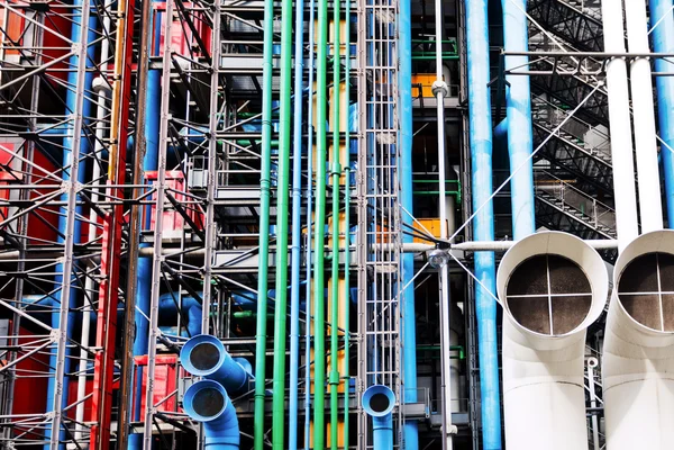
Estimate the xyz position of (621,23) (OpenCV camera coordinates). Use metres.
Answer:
(6.21, -4.40, 26.86)

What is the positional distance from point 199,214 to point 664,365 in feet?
40.2

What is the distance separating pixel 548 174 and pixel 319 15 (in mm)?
11988

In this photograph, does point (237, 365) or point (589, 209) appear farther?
point (589, 209)

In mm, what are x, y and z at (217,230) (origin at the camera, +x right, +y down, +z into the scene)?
(-2907, 123, 29906)

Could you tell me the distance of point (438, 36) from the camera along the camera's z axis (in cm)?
3119

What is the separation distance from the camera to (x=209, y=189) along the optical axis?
87.5 feet

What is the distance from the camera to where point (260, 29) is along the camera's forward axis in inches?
1184

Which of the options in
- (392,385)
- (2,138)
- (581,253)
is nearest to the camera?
(581,253)

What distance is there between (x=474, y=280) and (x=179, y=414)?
10.00 meters

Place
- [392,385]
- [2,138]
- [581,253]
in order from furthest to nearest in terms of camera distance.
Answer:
[2,138]
[392,385]
[581,253]

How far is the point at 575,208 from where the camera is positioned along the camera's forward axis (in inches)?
1405

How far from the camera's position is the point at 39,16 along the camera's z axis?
32.6 meters

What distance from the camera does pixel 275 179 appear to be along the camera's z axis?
28.7m

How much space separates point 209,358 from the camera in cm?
2273

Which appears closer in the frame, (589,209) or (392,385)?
(392,385)

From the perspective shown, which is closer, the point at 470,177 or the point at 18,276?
the point at 18,276

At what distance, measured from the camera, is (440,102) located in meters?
30.2

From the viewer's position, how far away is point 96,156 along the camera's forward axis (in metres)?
28.0

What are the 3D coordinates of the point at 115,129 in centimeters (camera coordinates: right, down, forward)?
(-484, -207, 2686)

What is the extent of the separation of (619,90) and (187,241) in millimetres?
11387

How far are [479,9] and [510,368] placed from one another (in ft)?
47.7

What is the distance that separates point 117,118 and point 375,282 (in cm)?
675
